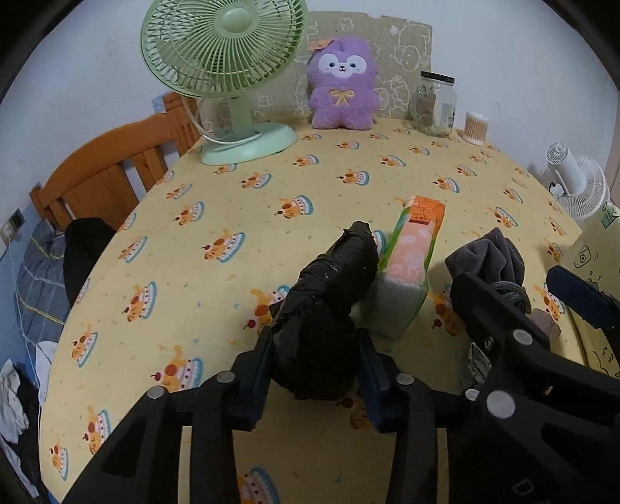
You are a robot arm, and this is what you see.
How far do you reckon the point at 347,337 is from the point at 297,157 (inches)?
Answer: 11.3 in
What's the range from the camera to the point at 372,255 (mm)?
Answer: 122 mm
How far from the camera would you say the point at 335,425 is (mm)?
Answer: 102 mm
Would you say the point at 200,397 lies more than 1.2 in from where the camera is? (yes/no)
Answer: Yes
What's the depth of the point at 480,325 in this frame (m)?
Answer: 0.064 m
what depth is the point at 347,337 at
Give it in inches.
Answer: 3.8 in
